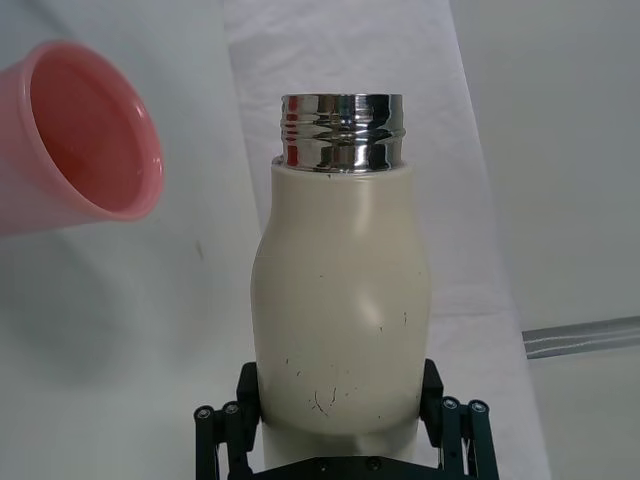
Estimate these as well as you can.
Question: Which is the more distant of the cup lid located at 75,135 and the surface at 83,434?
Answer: the surface at 83,434

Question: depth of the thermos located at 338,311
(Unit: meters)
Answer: 0.127 m

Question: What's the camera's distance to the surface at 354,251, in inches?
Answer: 4.9 in

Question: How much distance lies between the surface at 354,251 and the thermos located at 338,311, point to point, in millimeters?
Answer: 20 mm

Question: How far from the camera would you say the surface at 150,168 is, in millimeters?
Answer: 179 mm

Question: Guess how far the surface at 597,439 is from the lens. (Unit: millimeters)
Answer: 692 mm

